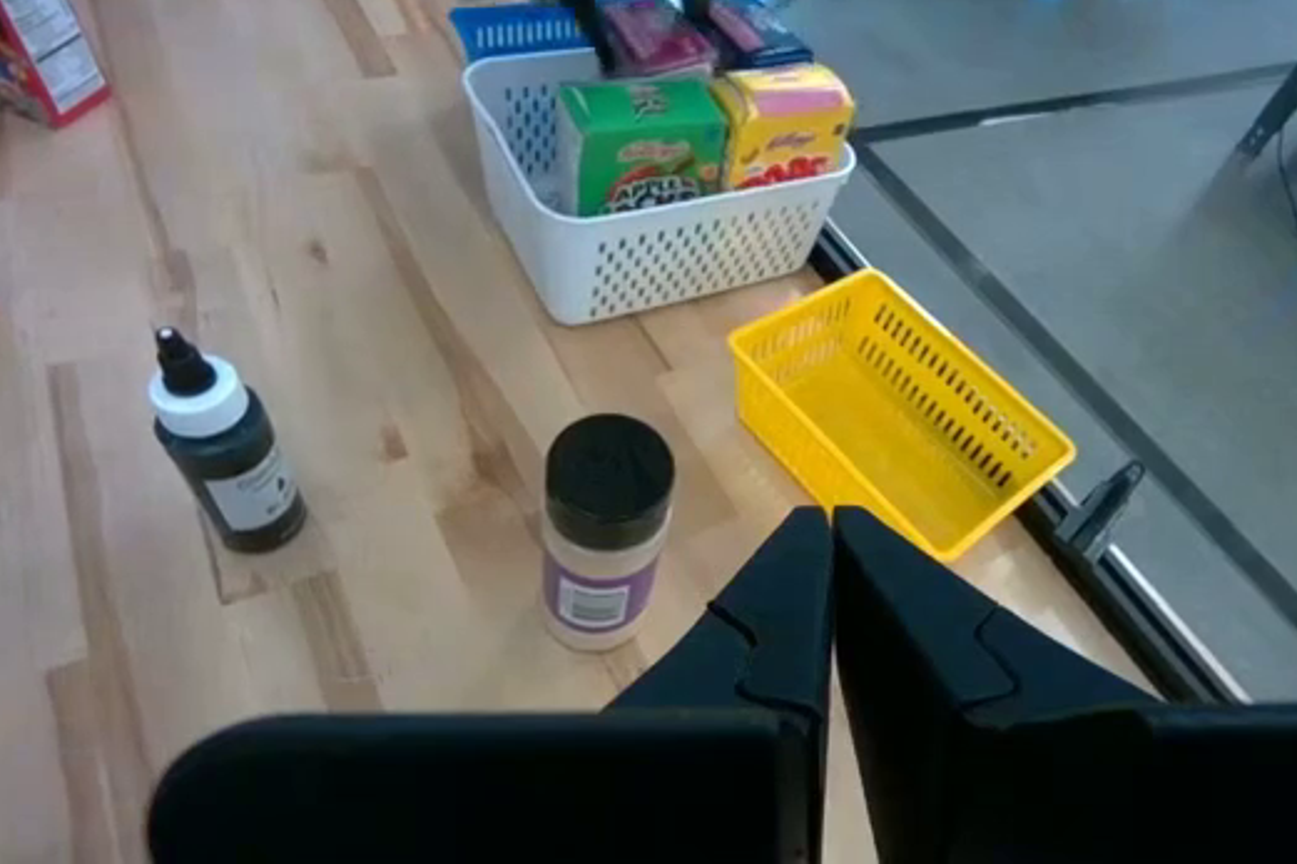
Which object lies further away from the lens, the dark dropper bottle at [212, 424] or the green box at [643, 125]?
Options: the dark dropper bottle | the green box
the green box
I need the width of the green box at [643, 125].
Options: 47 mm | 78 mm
78 mm
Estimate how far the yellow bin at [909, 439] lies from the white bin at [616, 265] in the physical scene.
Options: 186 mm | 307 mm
186 mm
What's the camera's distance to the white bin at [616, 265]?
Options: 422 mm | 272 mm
422 mm
